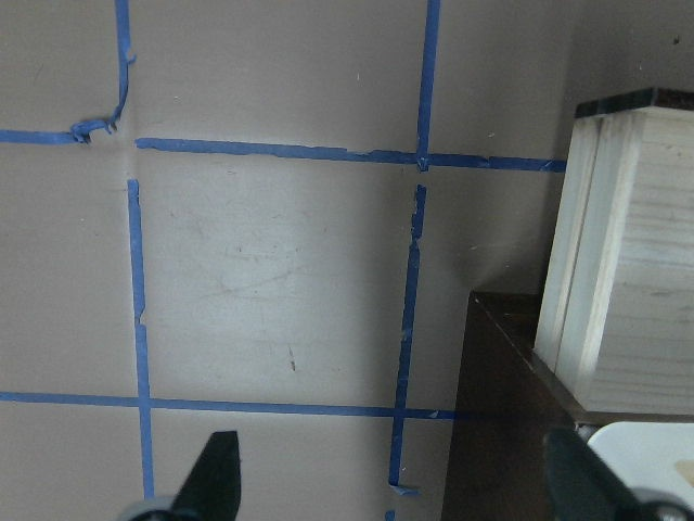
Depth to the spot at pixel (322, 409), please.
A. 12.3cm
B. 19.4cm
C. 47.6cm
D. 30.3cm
C
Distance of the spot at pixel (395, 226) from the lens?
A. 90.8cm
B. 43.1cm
B
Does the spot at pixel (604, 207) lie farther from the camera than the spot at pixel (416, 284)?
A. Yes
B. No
B
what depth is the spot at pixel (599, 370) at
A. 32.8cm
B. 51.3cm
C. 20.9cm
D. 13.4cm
A
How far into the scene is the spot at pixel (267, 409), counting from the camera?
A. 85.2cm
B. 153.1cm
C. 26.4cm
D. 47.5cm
D
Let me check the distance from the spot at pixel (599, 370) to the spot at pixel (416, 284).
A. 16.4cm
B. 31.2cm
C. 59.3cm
A
